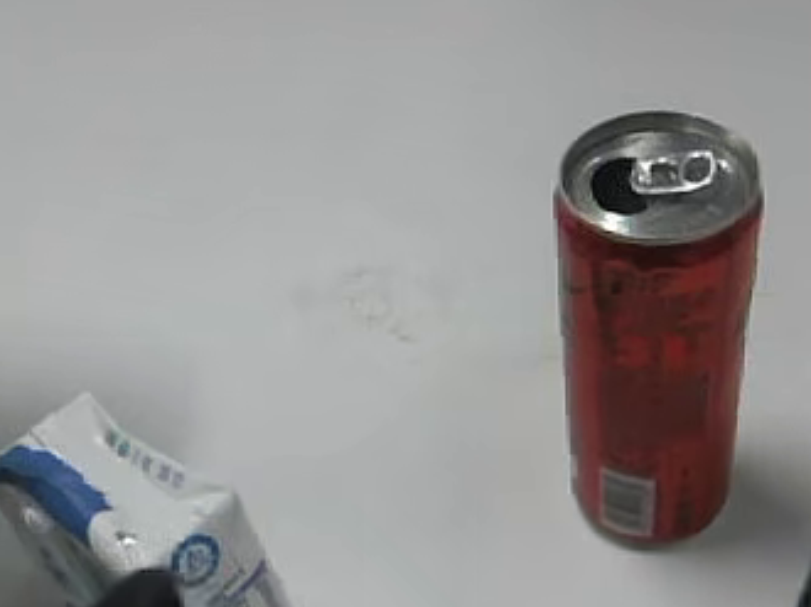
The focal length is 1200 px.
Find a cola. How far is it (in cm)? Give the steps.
Pixel: (659, 330)
Edges: (561, 330), (745, 330)
Apparent size = 745 − 561 = 184 px
True size ≈ 5.2 cm
Distance = focal length × true size ÷ apparent size = 1200 × 5.2 ÷ 184 = 33.9 cm
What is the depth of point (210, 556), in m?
0.313
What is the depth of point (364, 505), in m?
0.436
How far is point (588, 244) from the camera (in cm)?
31.7
